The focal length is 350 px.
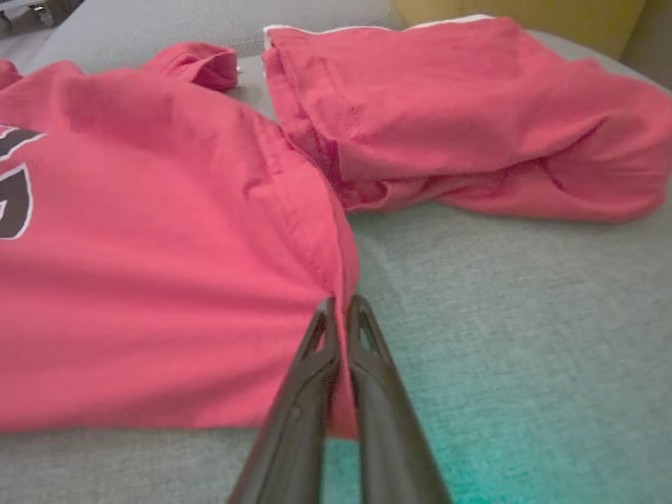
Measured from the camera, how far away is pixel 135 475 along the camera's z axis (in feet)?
0.31

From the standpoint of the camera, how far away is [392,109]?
0.13m

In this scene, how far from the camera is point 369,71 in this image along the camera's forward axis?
0.531 ft

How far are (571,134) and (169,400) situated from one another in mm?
167

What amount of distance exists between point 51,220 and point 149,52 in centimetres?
40.0

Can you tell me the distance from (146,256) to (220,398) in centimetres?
6.5

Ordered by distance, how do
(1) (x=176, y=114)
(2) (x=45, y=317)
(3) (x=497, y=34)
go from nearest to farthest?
1. (2) (x=45, y=317)
2. (1) (x=176, y=114)
3. (3) (x=497, y=34)

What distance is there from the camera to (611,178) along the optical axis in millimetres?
135

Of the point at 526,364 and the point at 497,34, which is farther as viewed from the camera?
the point at 497,34

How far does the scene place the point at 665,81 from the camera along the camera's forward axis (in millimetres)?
474

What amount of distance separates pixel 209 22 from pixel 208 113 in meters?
0.41

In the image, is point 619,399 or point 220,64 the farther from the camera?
point 220,64

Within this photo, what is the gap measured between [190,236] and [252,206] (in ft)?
0.10

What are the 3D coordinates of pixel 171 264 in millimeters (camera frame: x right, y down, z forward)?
(-61, 5, 129)

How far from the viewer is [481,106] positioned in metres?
0.13

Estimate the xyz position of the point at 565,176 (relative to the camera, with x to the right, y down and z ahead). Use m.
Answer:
(0.092, -0.031, 0.139)

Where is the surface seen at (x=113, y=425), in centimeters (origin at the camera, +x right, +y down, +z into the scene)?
(-7.0, 5.4, 10.3)

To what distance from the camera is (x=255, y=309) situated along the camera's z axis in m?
0.12

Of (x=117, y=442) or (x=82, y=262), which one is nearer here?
(x=117, y=442)

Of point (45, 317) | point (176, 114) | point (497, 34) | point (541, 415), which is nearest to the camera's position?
point (541, 415)

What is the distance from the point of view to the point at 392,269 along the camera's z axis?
13.5 centimetres

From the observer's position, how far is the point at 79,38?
18.56 inches

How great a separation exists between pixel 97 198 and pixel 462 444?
0.570 ft
